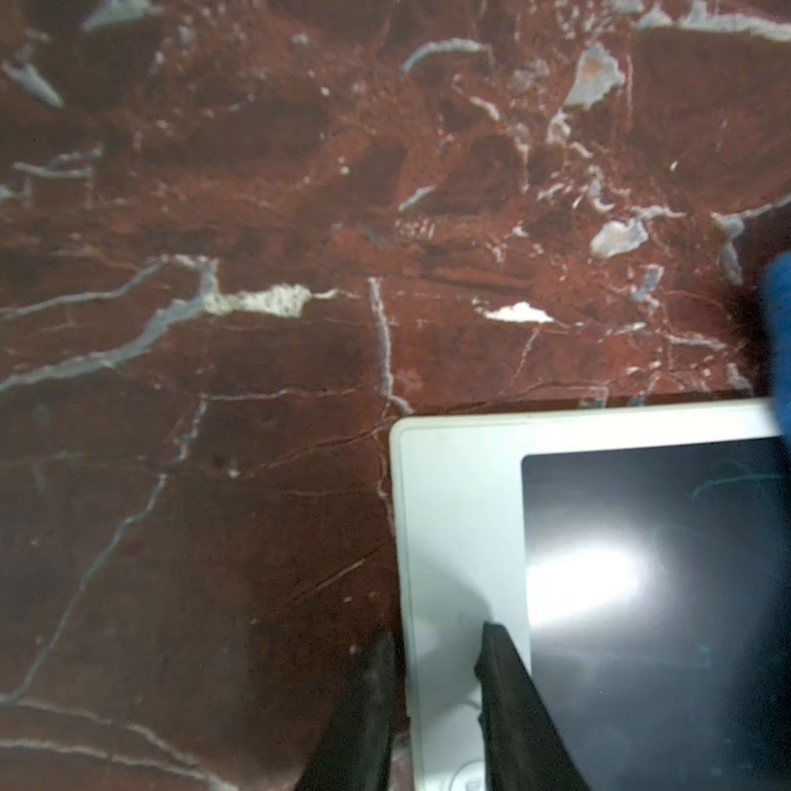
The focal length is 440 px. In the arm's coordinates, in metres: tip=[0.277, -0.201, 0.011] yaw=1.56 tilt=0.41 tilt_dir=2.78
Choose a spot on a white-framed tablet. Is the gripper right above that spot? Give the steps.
White-framed tablet: at (486, 473)
Going straight down, the gripper lands at: (435, 642)
Error right in the image ≈ 0.012 m
Error up in the image ≈ 0.034 m
Image right, in the arm's axes = (cos(yaw), sin(yaw)) = (cos(1.56), sin(1.56)) = (0.011, 1.000)
Image up, in the arm's axes = (-sin(yaw), cos(yaw)) = (-1.000, 0.011)
Move = error right × image right + error up × image up = 0.012 × (0.011, 1.000) + 0.034 × (-1.000, 0.011) = (-0.034, 0.012) m
New position = tip + move = (0.277, -0.201) + (-0.034, 0.012) = (0.243, -0.189) m
Distance to move = √((-0.034)² + 0.012²) = 0.036 m
Lined up (within 0.02 m)? 0.036 ≥ 0.02, so no
